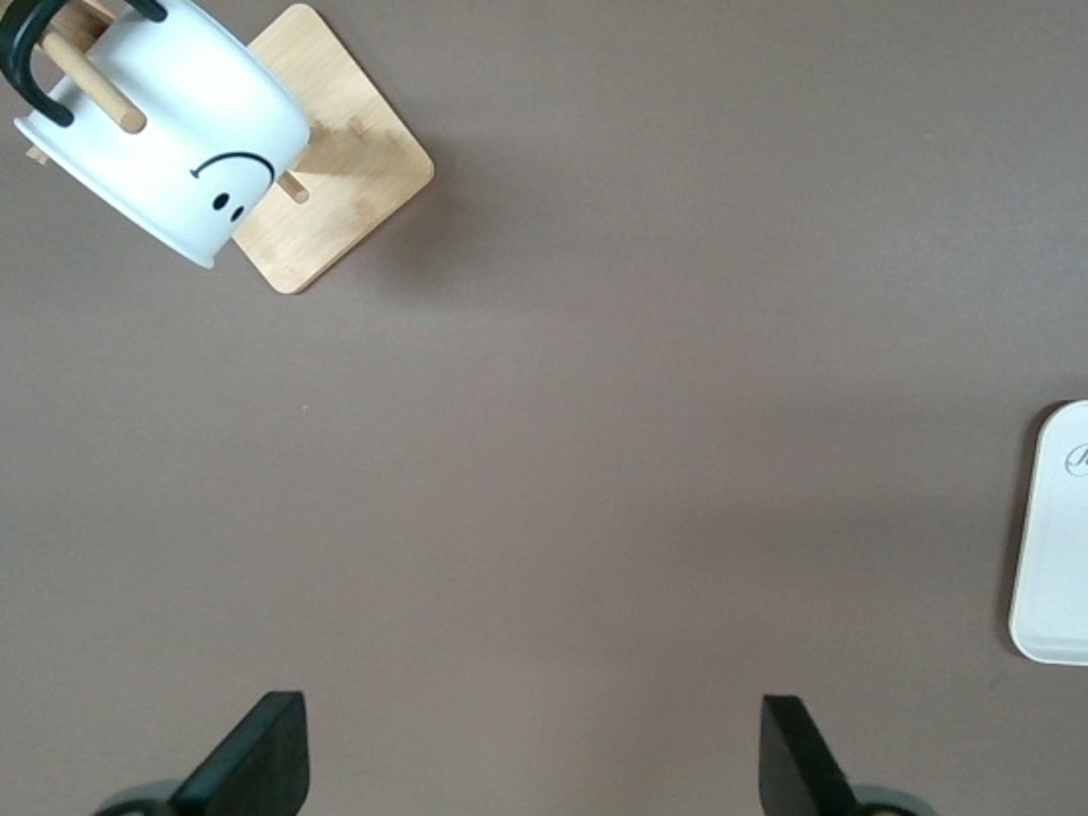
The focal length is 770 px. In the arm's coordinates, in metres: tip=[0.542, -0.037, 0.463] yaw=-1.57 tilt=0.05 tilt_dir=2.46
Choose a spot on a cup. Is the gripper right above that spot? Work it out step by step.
Cup: at (167, 139)
Going straight down, the gripper lands at: (589, 449)
Error right in the picture: about -0.168 m
Error up in the picture: about 0.172 m
Picture right, in the arm's axes = (cos(yaw), sin(yaw)) = (cos(-1.57), sin(-1.57)) = (0.001, -1.000)
Picture up, in the arm's axes = (-sin(yaw), cos(yaw)) = (1.000, 0.001)
Move = error right * picture right + error up * picture up = -0.168 * (0.001, -1.000) + 0.172 * (1.000, 0.001) = (0.172, 0.168) m
Goal = tip + move = (0.542, -0.037) + (0.172, 0.168) = (0.714, 0.131) m
Distance to move = sqrt(0.172^2 + 0.168^2) = 0.240 m
Lined up (within 0.02 m)? 0.240 >= 0.02, so no
